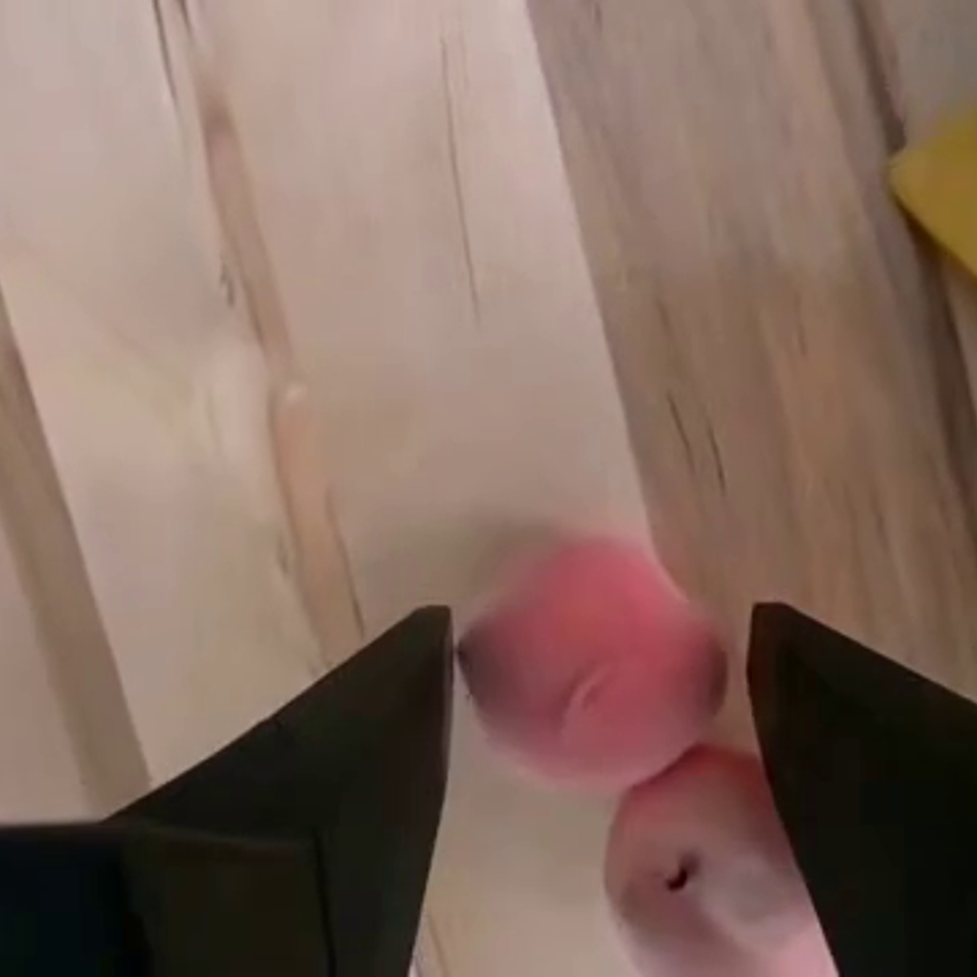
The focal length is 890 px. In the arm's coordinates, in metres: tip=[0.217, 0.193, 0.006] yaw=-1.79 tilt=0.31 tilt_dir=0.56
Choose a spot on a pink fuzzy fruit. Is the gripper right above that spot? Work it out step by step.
Pink fuzzy fruit: at (587, 655)
Going straight down, the gripper lands at: (618, 634)
Error right in the image ≈ -0.004 m
Error up in the image ≈ -0.002 m
Image right, in the arm's axes = (cos(yaw), sin(yaw)) = (cos(-1.79), sin(-1.79)) = (-0.217, -0.976)
Image up, in the arm's axes = (-sin(yaw), cos(yaw)) = (0.976, -0.217)
Move = error right × image right + error up × image up = -0.004 × (-0.217, -0.976) + (-0.002) × (0.976, -0.217) = (-0.001, 0.004) m
New position = tip + move = (0.217, 0.193) + (-0.001, 0.004) = (0.216, 0.197) m
Length of the move = √((-0.001)² + 0.004²) = 0.004 m
Lined up (within 0.02 m)? 0.004 < 0.02, so yes
